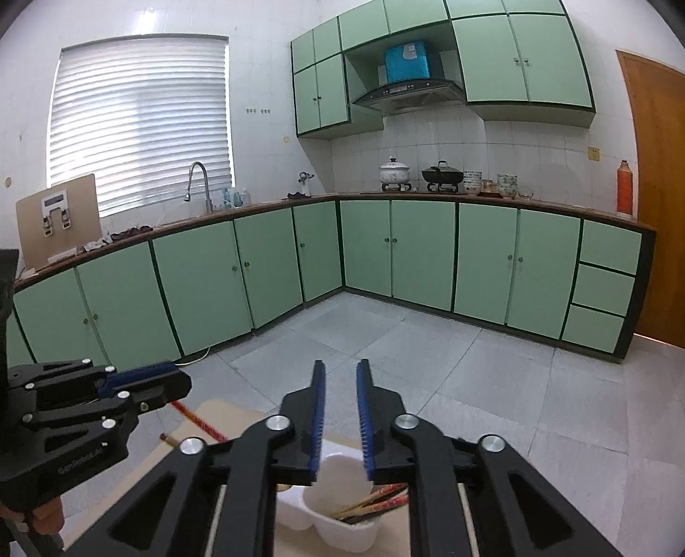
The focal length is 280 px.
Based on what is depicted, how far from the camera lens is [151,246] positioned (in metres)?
1.18

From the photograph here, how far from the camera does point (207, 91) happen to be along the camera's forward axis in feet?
5.37

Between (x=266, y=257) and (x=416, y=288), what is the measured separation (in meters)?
1.00

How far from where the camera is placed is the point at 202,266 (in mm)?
1396

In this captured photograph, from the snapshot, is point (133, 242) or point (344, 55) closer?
point (133, 242)

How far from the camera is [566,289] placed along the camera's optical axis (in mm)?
1149

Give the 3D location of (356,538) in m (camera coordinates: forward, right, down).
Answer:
(0.171, 0.013, 0.230)

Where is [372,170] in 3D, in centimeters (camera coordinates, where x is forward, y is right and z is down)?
(244.5, 27.5, -99.0)

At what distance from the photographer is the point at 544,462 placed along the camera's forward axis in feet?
2.12

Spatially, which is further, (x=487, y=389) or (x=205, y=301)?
(x=205, y=301)

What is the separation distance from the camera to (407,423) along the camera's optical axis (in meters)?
0.08

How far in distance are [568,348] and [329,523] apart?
1.68 metres

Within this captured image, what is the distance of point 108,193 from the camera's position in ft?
4.29

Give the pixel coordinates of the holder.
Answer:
(335, 511)

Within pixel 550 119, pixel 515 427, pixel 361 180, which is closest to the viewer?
pixel 515 427

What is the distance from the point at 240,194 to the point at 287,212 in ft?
1.75

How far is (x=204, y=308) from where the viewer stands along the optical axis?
1.44m

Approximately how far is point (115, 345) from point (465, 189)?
2.16m
